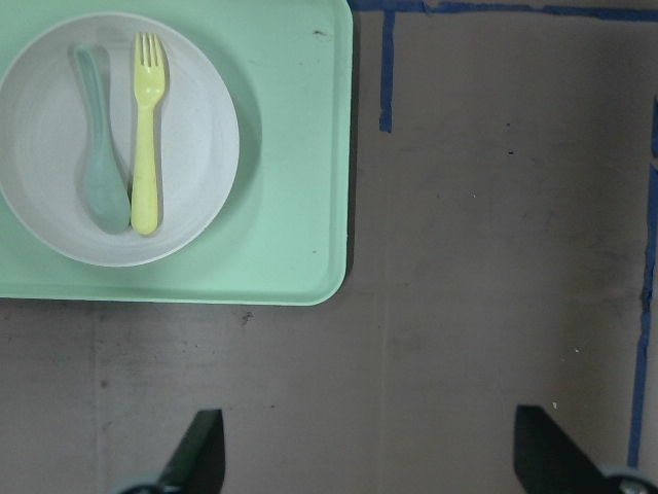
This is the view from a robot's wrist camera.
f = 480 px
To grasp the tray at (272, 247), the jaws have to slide left.
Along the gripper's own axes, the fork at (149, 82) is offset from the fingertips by 16 centimetres left, 17 centimetres up and 24 centimetres forward.
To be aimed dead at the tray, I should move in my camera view up.
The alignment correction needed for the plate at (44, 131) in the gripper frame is 25 centimetres left and 13 centimetres up.
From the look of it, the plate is 40 centimetres from the camera.
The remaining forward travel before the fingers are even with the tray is 26 centimetres.
